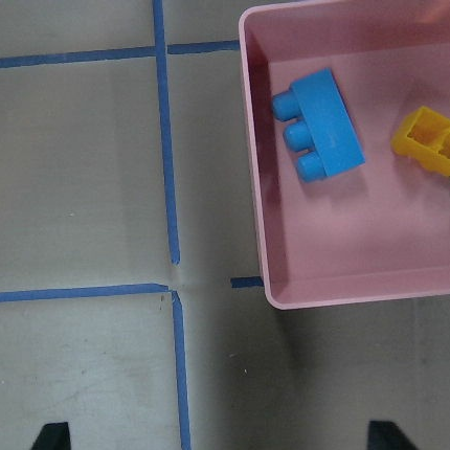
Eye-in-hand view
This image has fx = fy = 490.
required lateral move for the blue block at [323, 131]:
Right.
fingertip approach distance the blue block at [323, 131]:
30.7 cm.
